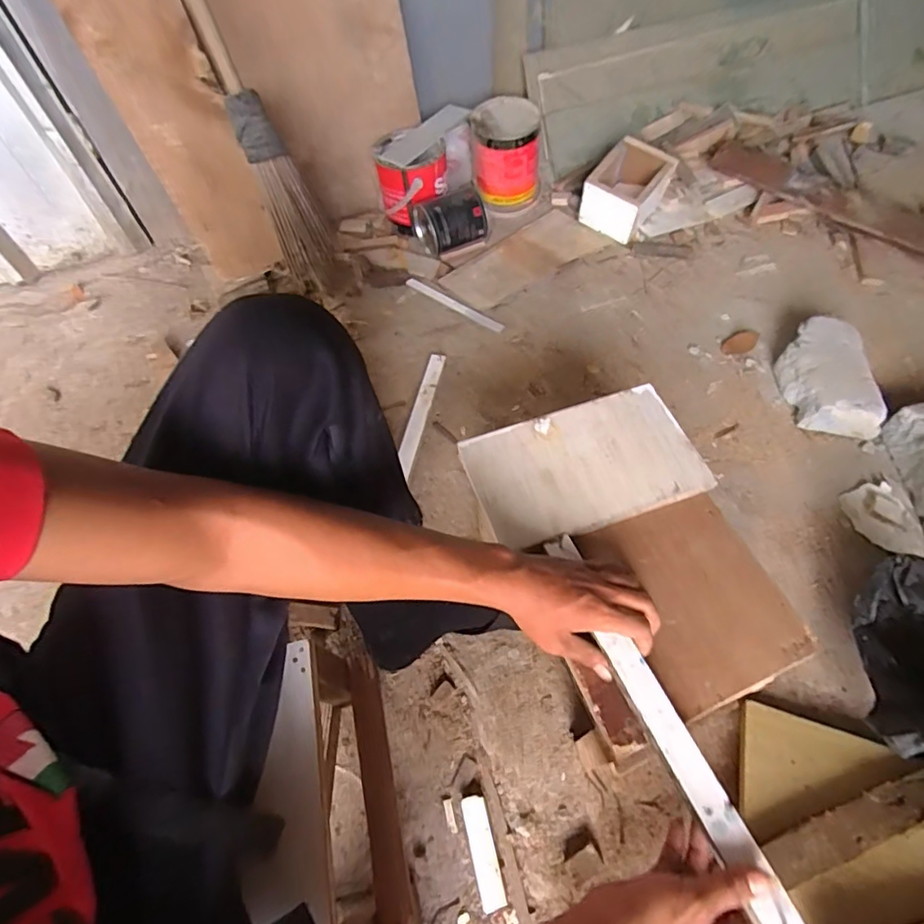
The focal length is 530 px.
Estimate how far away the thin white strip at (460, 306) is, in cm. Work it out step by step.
Endpoints: (407, 279), (503, 330)
Real size: about 21.9 cm
Size in pixels = sqrt((503 - 407)^2 + (330 - 279)^2) = 109 px
Depth = focal length * real size / size in pixels = 530 * 21.9 / 109 = 106.5 cm
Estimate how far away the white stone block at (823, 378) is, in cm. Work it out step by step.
Endpoints: (831, 316), (832, 435)
Real size: about 19.7 cm
Size in pixels = sqrt((832 - 831)^2 + (435 - 316)^2) = 119 px
Depth = focal length * real size / size in pixels = 530 * 19.7 / 119 = 87.7 cm
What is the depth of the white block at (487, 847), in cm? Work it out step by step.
Endpoints: (471, 795), (496, 912)
Real size: about 14.0 cm
Size in pixels = sqrt((496 - 471)^2 + (912 - 795)^2) = 120 px
Depth = focal length * real size / size in pixels = 530 * 14.0 / 120 = 61.8 cm
